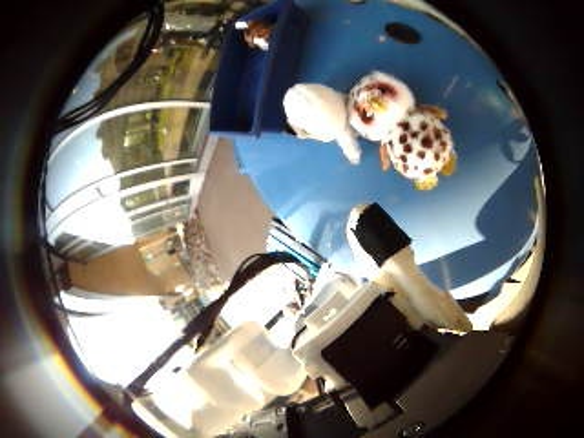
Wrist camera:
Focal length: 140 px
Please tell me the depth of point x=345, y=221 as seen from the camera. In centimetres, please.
26.6 centimetres, roughly.
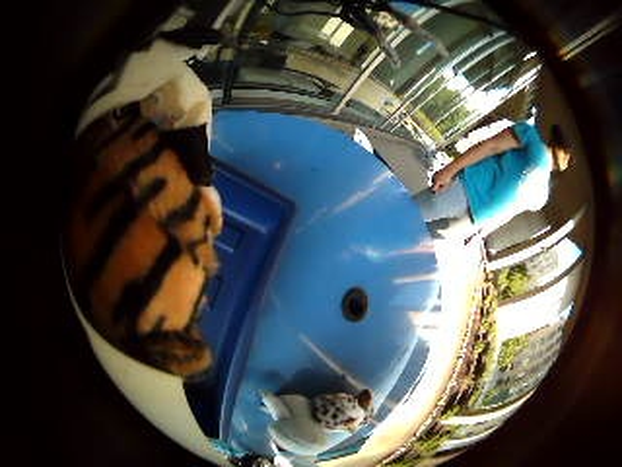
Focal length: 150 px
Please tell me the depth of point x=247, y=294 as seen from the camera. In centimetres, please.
18.8 centimetres, roughly.
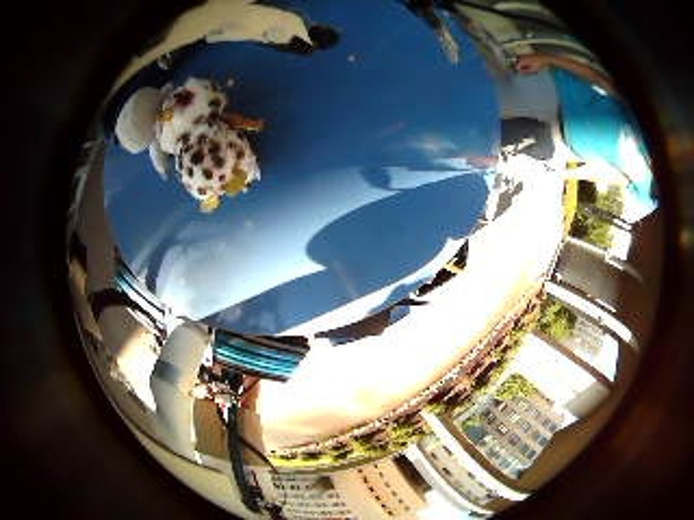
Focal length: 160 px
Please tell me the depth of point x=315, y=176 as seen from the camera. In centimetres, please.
21.4 centimetres, roughly.
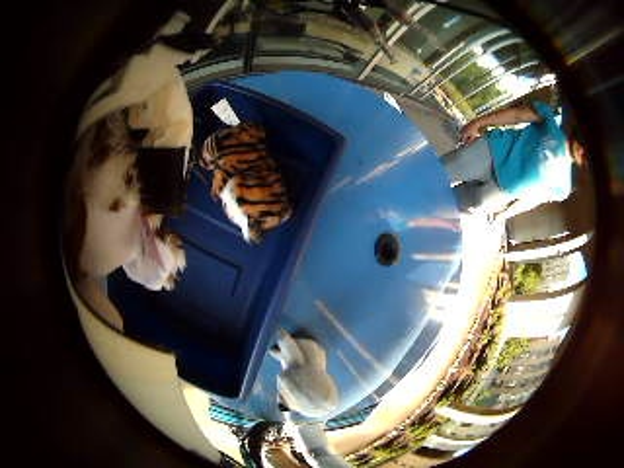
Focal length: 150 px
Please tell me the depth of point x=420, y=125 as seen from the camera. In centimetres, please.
188.6 centimetres, roughly.
